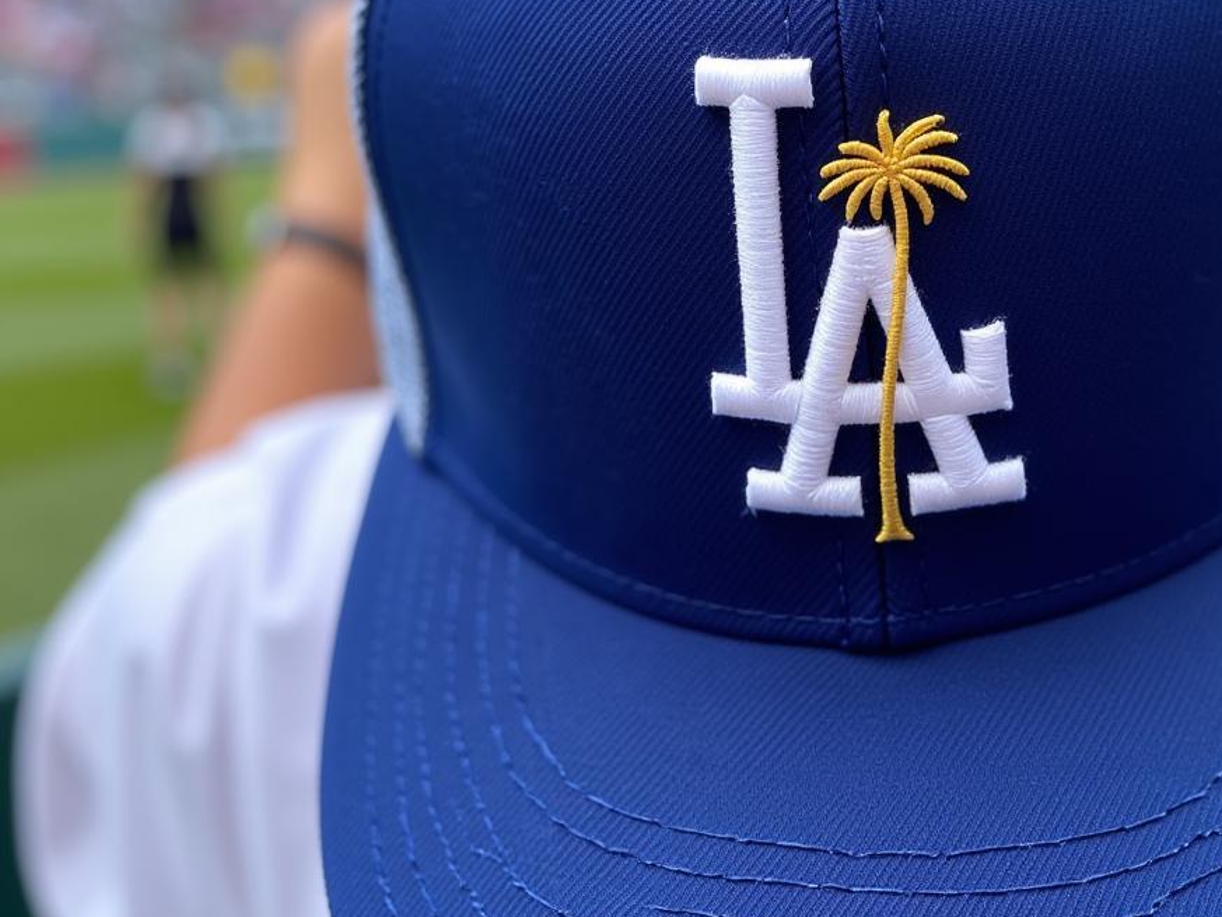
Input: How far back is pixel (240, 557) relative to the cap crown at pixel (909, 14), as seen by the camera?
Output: 9.3 centimeters
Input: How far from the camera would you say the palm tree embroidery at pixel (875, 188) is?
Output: 32.3 centimeters
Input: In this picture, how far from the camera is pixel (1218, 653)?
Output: 34.5 centimeters
